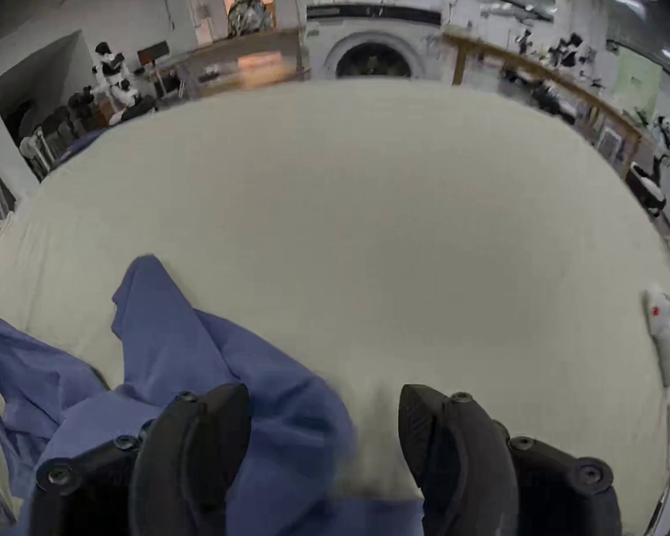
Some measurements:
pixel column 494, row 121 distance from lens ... 37.4 cm.
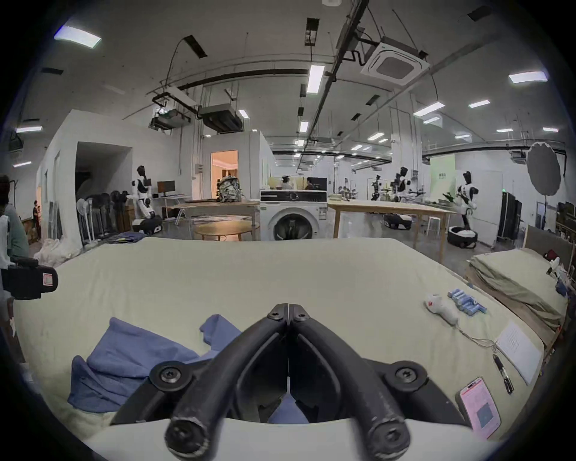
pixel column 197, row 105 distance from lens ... 397.1 cm.
